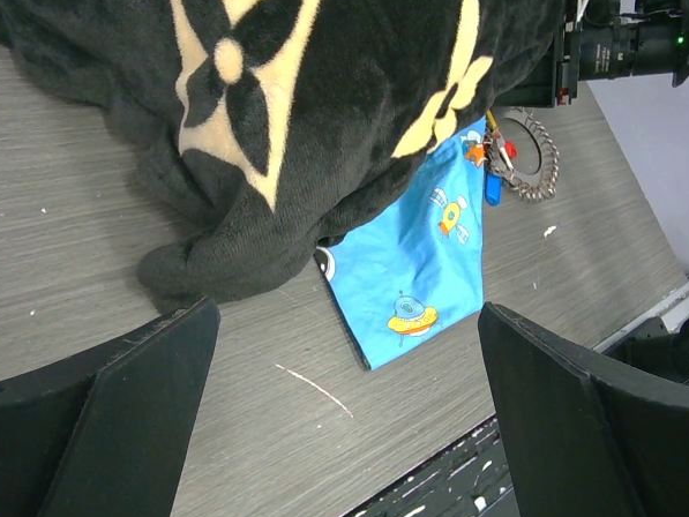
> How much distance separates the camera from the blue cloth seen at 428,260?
Estimated at 17.3 in.
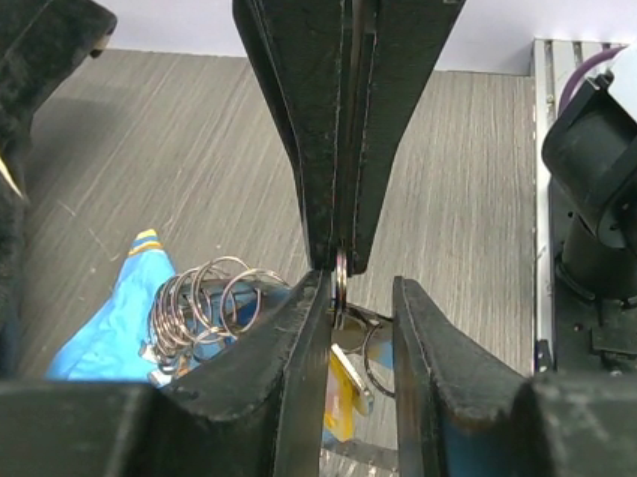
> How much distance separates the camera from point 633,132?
Estimated at 11.6 in.
